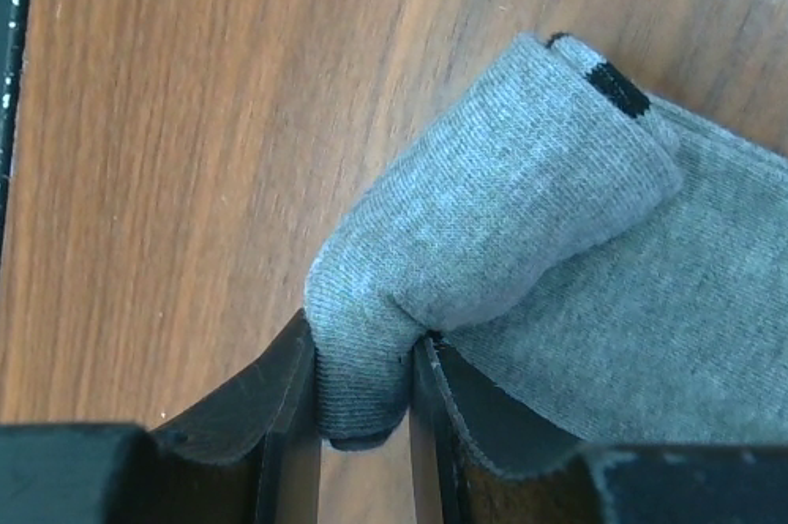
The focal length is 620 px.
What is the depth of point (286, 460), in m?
0.081
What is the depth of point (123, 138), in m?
0.195
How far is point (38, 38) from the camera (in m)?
0.205
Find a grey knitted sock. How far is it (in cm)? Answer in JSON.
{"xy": [547, 160], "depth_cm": 10.8}
